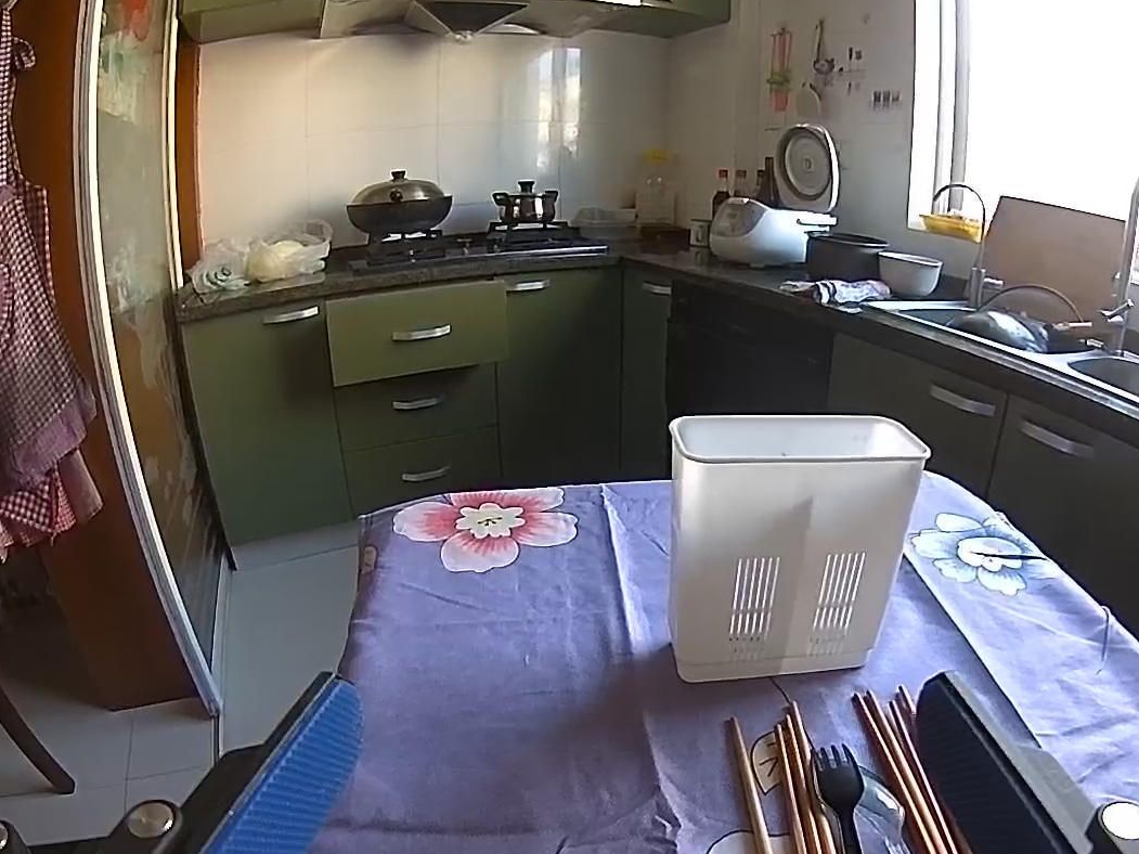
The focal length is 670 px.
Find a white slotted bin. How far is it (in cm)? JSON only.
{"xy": [790, 512], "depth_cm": 35.4}
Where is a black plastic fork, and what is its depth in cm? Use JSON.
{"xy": [838, 771], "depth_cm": 32.7}
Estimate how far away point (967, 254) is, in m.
1.463
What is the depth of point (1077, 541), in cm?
81.4
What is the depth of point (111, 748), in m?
1.059
